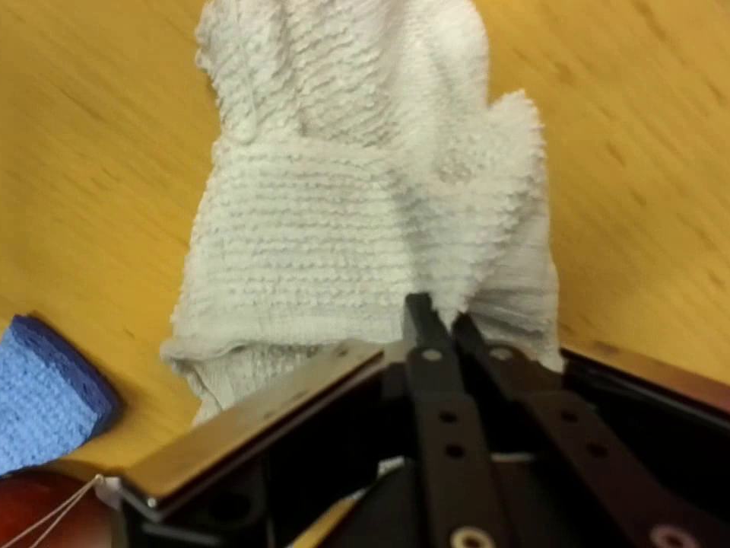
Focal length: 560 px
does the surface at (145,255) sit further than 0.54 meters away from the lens No.
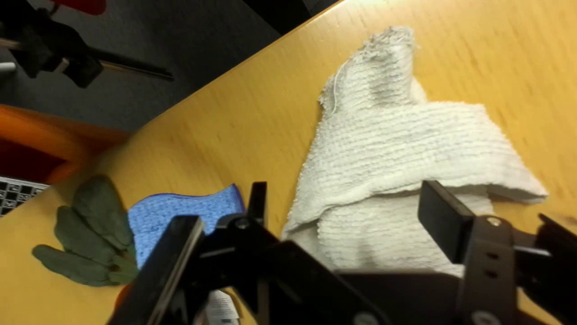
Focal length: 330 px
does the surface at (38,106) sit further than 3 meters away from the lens No.
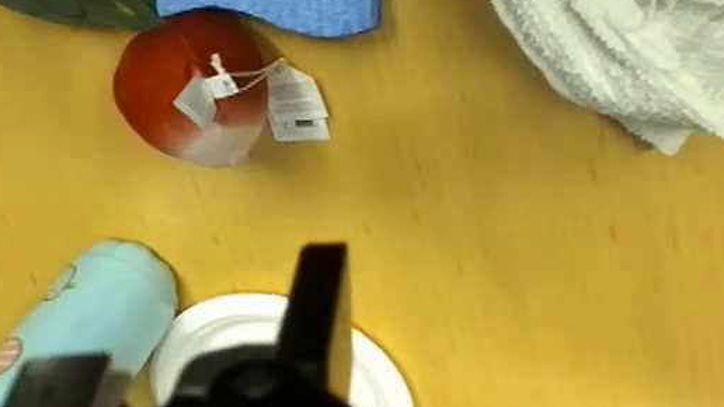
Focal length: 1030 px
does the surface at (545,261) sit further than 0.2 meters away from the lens Yes.
